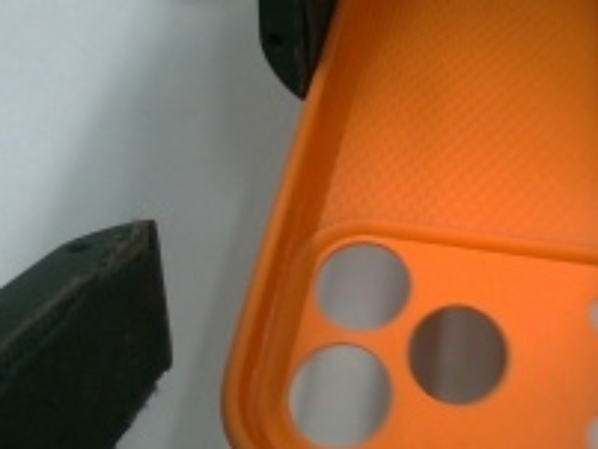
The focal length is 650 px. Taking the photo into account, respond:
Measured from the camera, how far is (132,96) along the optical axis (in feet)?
0.69

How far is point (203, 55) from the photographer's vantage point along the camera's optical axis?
215 mm

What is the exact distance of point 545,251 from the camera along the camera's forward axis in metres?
0.10

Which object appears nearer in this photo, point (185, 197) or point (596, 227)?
point (596, 227)

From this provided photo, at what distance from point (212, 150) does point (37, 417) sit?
13.1 cm

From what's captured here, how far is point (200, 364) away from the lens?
0.576 ft

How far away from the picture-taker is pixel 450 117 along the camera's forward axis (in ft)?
0.38

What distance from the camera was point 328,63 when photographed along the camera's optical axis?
0.12 meters

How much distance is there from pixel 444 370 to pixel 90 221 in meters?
0.13

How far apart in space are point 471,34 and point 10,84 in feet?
0.50

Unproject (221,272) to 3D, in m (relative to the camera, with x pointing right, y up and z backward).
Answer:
(-0.020, -0.013, -0.185)

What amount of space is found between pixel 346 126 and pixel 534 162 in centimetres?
3.4

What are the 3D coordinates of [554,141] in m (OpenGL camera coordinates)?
(0.045, 0.015, -0.109)

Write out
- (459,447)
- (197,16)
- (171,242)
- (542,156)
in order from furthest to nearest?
(197,16) > (171,242) > (542,156) > (459,447)

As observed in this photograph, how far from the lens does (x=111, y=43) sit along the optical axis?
0.22 m

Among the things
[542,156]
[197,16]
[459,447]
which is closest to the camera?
[459,447]

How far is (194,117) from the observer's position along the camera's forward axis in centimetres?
20.5

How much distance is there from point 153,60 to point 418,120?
124 mm

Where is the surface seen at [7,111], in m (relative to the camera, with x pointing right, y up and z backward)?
(-0.087, 0.035, -0.215)

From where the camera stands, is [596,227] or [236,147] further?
[236,147]

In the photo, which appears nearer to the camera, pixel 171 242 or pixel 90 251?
pixel 90 251

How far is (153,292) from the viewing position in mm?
99

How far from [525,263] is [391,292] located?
0.02 m
